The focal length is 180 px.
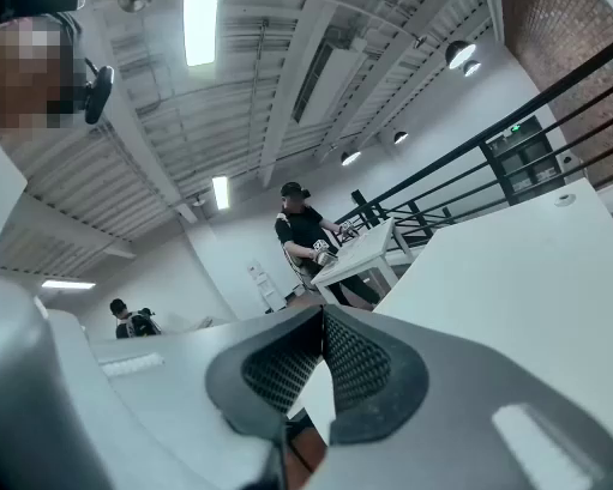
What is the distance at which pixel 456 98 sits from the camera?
9.156 ft

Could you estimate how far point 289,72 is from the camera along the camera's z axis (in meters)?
1.507

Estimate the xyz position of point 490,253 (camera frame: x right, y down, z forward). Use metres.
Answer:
(0.463, 0.039, 0.332)

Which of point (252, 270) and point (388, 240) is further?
point (252, 270)

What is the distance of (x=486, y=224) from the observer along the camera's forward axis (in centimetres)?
42.3

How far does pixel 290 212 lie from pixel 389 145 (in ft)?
18.254

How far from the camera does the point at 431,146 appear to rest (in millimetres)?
4089

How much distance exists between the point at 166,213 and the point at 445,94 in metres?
7.264

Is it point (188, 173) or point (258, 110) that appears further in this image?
point (188, 173)

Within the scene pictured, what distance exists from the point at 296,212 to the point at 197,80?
1.671 m

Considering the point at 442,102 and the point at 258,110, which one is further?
the point at 442,102

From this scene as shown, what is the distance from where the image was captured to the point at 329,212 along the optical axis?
4.491 metres

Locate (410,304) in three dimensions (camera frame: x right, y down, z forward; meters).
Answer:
(0.271, 0.167, 0.430)

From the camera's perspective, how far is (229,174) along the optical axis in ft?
10.736

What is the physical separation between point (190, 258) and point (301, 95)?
377.0cm

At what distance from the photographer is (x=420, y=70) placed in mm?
2390

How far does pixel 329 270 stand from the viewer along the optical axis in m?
1.315

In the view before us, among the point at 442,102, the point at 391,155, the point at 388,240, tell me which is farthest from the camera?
the point at 391,155

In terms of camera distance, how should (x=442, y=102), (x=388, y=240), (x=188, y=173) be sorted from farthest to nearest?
(x=442, y=102) → (x=188, y=173) → (x=388, y=240)

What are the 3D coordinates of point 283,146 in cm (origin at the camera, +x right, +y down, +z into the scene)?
(-50.4, -198.8, 337.0)

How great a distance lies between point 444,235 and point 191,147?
9.466 ft

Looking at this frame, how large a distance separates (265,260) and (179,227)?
6.752ft

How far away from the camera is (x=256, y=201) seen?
413.1cm
